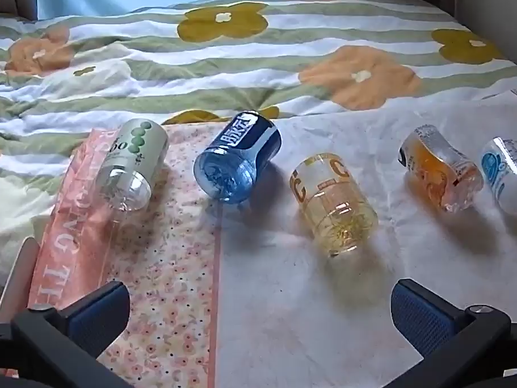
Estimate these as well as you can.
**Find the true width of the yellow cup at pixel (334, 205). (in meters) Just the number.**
0.057

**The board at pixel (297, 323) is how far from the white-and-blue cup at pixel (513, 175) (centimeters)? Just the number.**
26.1

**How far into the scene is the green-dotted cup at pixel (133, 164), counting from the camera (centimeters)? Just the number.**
40.4

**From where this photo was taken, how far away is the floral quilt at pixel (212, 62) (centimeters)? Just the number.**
101.4

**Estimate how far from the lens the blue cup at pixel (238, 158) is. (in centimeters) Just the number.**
40.4

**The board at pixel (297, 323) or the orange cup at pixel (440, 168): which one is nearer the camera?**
board

